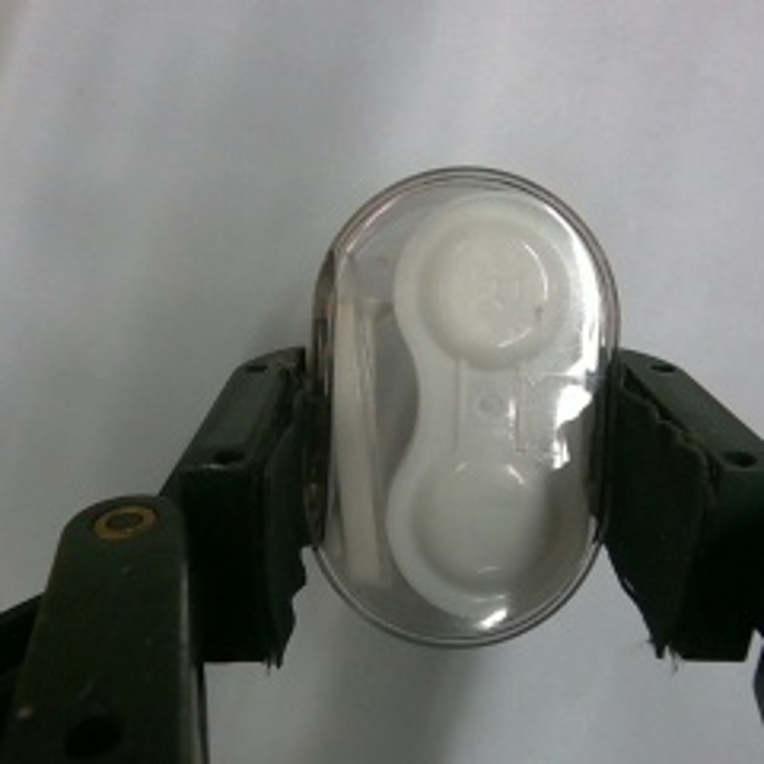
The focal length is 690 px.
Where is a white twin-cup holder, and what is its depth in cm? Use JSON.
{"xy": [466, 310], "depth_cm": 7.7}
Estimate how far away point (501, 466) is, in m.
0.078
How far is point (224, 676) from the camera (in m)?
0.137
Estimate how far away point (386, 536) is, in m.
0.078
